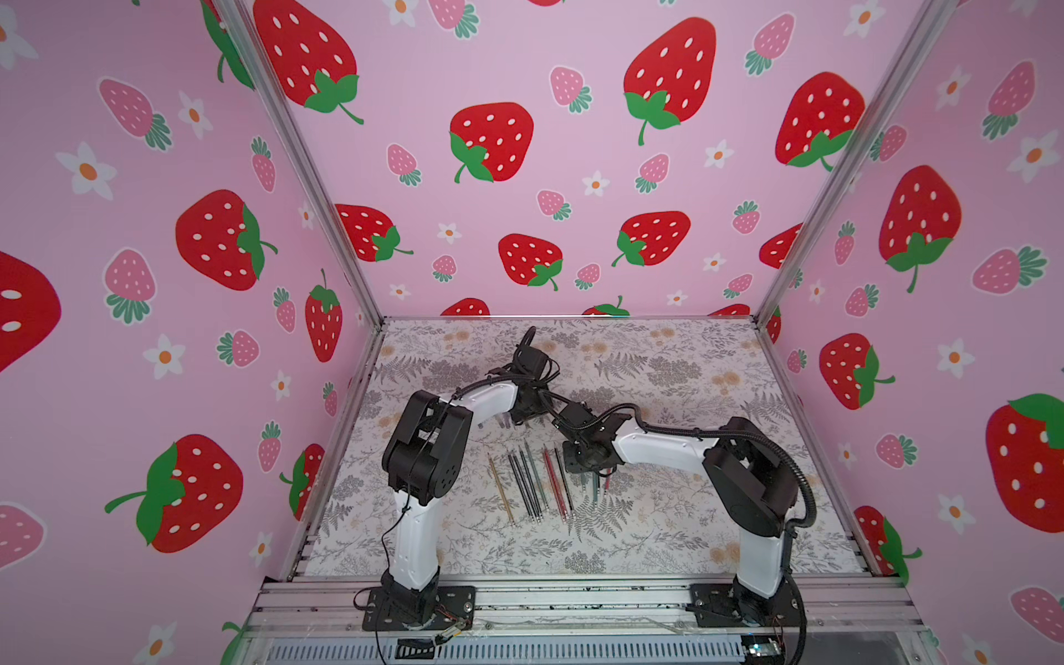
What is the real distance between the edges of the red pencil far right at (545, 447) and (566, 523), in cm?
17.6
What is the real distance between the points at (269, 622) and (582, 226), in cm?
106.8
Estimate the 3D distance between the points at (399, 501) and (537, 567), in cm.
36.7
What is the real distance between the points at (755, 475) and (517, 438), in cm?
57.5
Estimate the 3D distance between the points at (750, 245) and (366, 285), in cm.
107.1
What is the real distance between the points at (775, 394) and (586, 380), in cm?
50.0
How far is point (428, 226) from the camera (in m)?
1.042
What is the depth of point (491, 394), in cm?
66.6
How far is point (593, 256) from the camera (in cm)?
111.5
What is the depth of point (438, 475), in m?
0.535
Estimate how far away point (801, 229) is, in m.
1.043
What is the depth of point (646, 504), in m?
0.884
